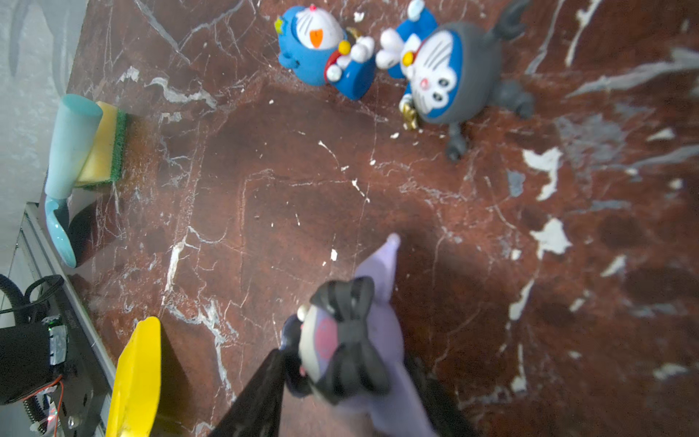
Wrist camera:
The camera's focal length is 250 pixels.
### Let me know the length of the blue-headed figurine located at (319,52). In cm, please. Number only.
4.9

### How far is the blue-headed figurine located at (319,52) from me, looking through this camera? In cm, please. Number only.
10.7

